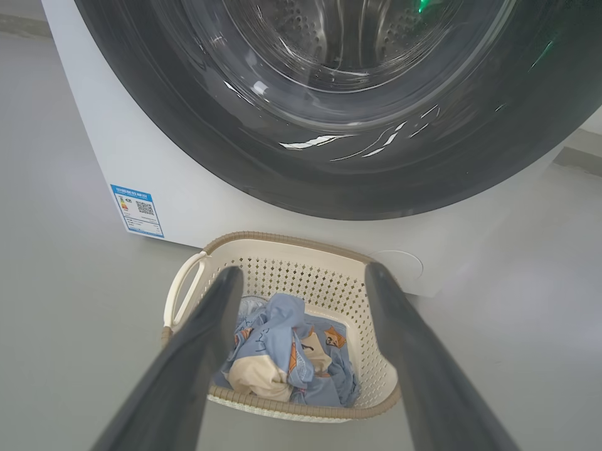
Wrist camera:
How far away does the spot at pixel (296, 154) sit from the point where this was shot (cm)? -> 34.7 centimeters.
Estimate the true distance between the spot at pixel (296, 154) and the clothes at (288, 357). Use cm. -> 22.5 centimeters.
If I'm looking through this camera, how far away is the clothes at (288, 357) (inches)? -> 13.7 inches.
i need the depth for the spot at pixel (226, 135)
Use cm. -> 34.4 centimeters.
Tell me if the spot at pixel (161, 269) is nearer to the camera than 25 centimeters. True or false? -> False.
